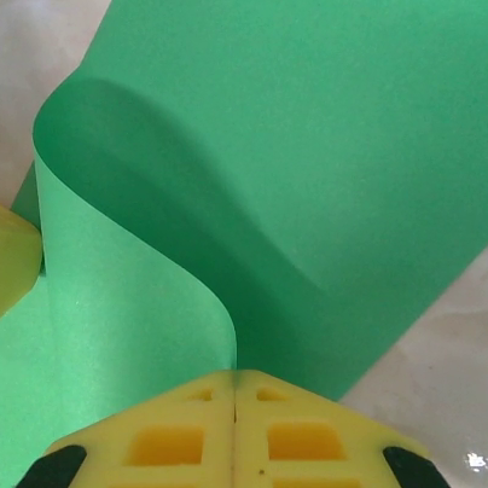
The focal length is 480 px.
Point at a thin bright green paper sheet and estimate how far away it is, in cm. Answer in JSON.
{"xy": [308, 112], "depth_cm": 9.6}
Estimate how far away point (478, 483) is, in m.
0.09
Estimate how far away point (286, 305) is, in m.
0.10
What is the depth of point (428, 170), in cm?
8.9
